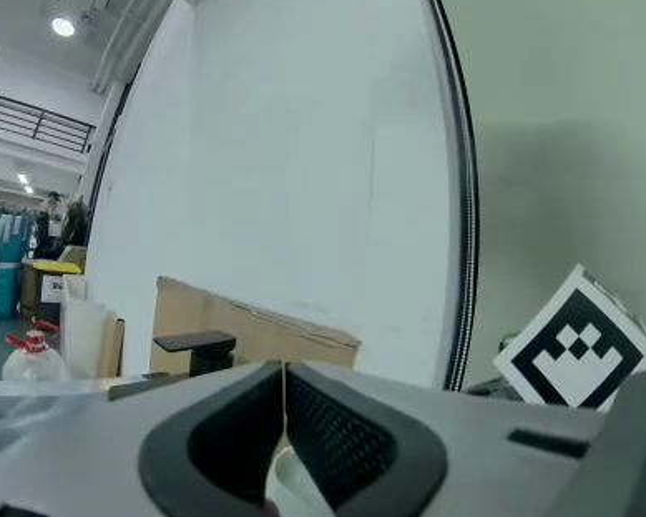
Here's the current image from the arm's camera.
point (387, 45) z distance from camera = 0.307 metres
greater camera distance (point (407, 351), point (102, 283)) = Point (102, 283)
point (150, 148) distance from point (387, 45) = 1.055 metres
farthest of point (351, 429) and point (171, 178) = Point (171, 178)
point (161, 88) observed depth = 0.978 metres
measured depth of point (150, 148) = 0.886 metres
